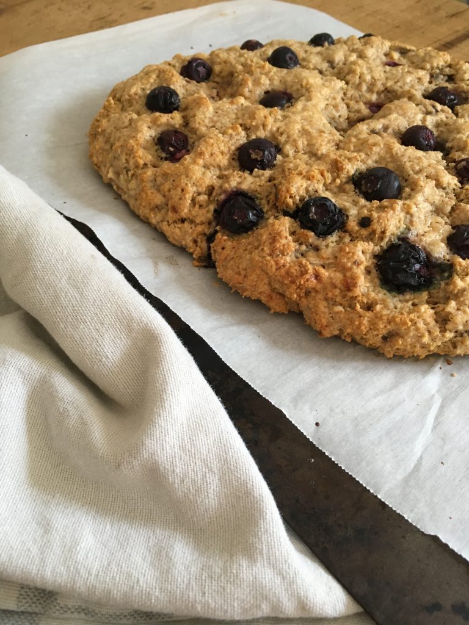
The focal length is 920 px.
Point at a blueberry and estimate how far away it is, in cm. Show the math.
Pixel: (404, 267)
Opposite edges: (379, 255), (431, 280)
Span in the image = √((431 − 379)² + (280 − 255)²) = 58 px
Real span ≈ 1.6 cm
Distance = focal length × real span / span in the image = 920 × 1.6 / 58 = 25.4 cm
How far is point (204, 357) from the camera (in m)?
0.263
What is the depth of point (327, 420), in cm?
24.6
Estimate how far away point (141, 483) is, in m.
0.231
